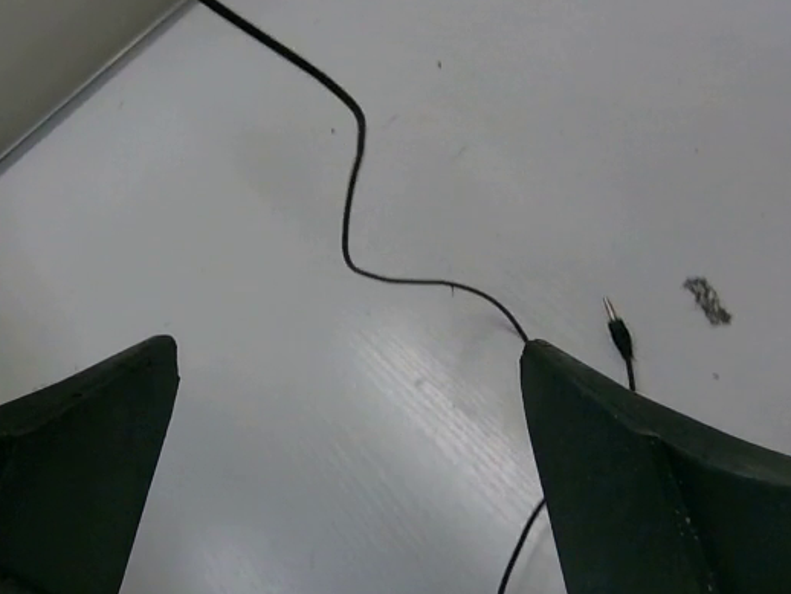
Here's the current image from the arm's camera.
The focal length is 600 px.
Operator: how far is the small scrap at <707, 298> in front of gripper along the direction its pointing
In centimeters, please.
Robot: About 10.2 cm
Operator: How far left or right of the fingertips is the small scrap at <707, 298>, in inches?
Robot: 6.9 in to the right
